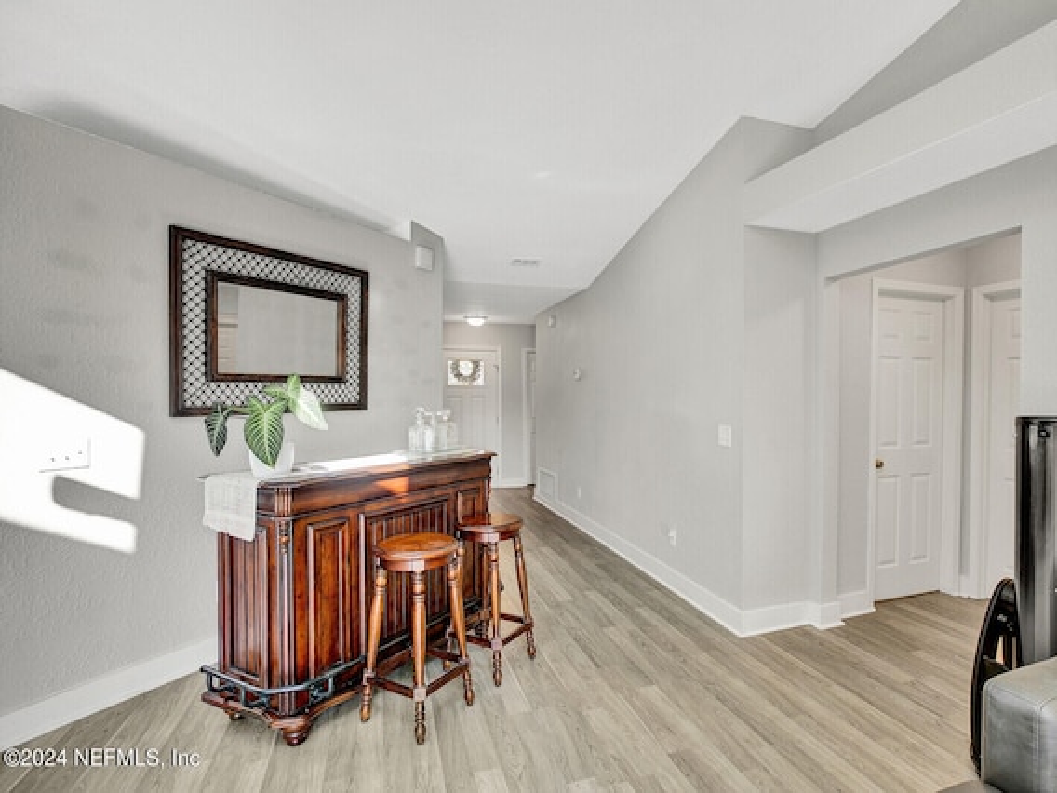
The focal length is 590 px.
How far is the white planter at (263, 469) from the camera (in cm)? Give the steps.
Edges: (248, 459), (295, 459)
Physical size ≈ 18.5 cm
Size in the image = 295 - 248 = 47 px
Depth = focal length × physical size / size in the image = 590 × 18.5 / 47 = 232.2 cm
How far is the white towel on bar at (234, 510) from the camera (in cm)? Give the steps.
Edges: (240, 471), (240, 539)
Physical size ≈ 26.0 cm
Size in the image = 539 - 471 = 68 px
Depth = focal length × physical size / size in the image = 590 × 26.0 / 68 = 225.6 cm
